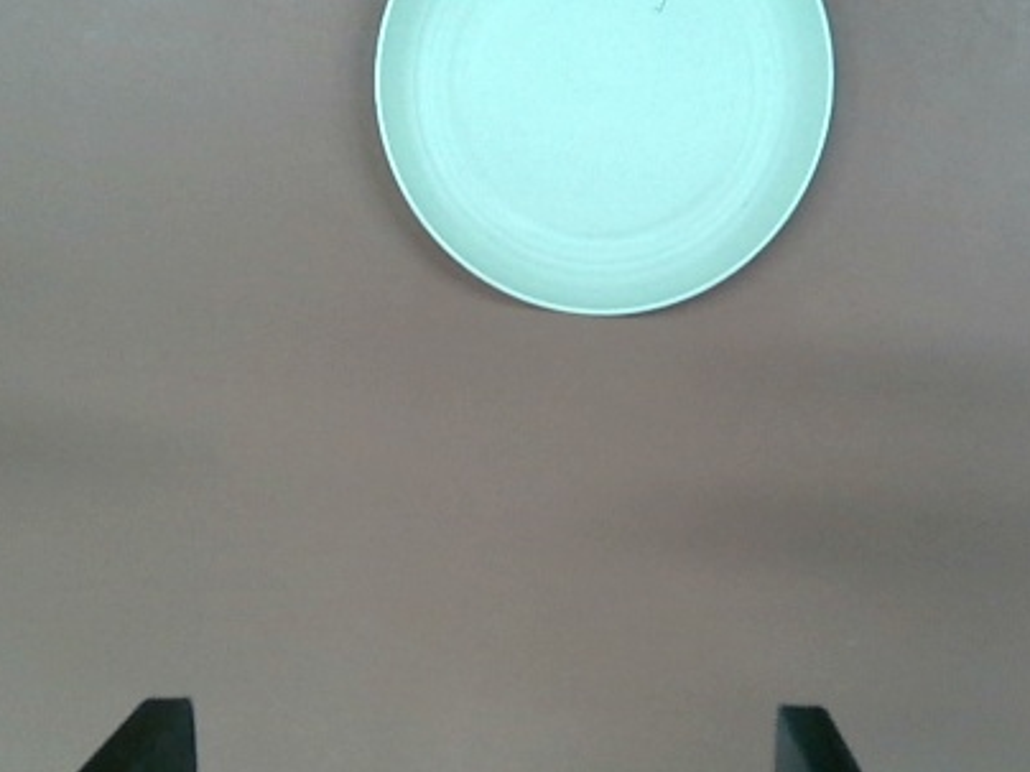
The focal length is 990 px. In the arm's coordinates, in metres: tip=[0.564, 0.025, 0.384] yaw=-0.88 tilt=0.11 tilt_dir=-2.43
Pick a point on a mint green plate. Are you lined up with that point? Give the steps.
Mint green plate: pixel (608, 34)
Where the gripper would land: (530, 320)
Error right in the image ~ 0.043 m
Error up in the image ~ 0.148 m
Image right, in the arm's axes = (cos(yaw), sin(yaw)) = (cos(-0.88), sin(-0.88)) = (0.637, -0.771)
Image up, in the arm's axes = (-sin(yaw), cos(yaw)) = (0.771, 0.637)
Move = error right * image right + error up * image up = 0.043 * (0.637, -0.771) + 0.148 * (0.771, 0.637) = (0.141, 0.061) m
Target = tip + move = (0.564, 0.025) + (0.141, 0.061) = (0.705, 0.086) m
Length of the move = sqrt(0.141**2 + 0.061**2) = 0.154 m
Lined up (within 0.02 m)? 0.154 >= 0.02, so no
